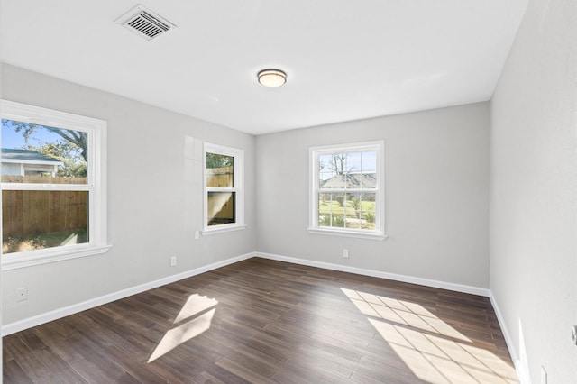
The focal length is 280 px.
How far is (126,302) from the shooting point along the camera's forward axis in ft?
10.9

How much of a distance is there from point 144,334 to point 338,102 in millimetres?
3349

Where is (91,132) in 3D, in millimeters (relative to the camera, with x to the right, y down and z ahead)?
(-2274, -682, 3223)

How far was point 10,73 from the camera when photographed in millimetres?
2596

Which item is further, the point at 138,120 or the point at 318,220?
the point at 318,220

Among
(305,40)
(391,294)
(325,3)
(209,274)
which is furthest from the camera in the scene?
(209,274)

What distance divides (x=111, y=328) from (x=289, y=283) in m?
2.18

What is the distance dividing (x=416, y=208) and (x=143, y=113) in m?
3.98

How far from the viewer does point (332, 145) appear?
15.5 feet

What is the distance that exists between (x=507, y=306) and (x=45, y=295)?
439 cm

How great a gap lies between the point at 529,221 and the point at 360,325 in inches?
67.8

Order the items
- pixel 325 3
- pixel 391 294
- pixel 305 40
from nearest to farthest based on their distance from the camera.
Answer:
pixel 325 3, pixel 305 40, pixel 391 294

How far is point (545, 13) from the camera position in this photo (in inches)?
57.0

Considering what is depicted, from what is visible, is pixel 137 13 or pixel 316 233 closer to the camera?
pixel 137 13

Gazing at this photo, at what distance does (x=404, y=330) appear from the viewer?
267 centimetres

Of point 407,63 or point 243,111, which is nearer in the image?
point 407,63

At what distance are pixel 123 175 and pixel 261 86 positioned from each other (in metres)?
2.03

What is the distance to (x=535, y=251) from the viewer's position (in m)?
1.61

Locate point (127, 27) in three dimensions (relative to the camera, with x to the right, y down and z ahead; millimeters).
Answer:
(-1177, -1204, 2043)

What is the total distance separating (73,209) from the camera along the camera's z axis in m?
3.13

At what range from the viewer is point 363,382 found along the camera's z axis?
1.96 m

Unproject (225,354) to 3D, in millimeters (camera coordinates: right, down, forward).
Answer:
(-512, 1331, 2283)

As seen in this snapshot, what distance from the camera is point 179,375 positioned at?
202 cm
